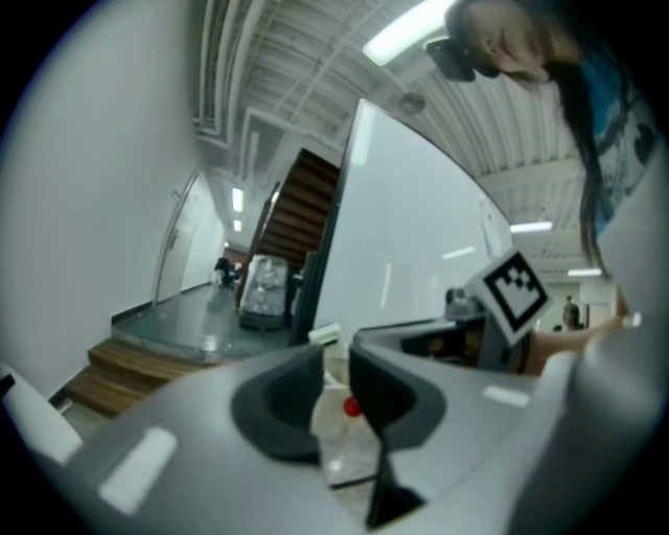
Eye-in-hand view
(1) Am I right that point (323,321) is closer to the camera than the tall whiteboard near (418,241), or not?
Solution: yes
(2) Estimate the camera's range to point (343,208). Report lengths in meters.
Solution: about 0.322 m
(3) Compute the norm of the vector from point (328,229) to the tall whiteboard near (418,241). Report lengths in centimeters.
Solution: about 24.0 cm
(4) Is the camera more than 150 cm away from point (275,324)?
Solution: yes
